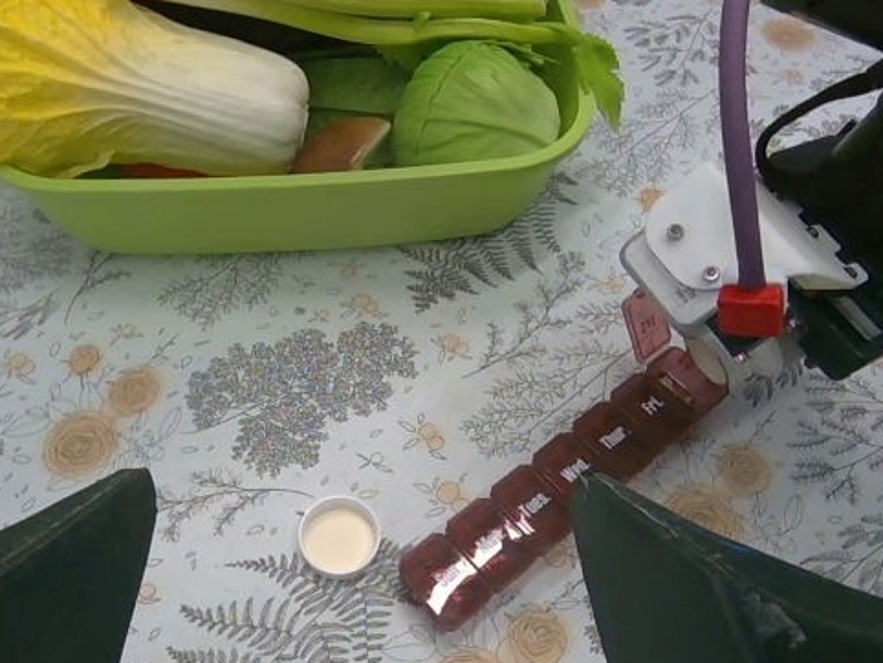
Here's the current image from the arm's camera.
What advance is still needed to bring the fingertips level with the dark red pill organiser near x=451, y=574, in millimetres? 66 mm.
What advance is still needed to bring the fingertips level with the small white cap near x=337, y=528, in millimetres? 100 mm.
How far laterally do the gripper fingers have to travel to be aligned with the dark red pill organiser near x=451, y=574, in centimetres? 3.8 cm right.
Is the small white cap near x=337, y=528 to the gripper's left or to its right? Left.
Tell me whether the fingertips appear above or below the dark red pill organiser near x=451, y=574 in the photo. Above.
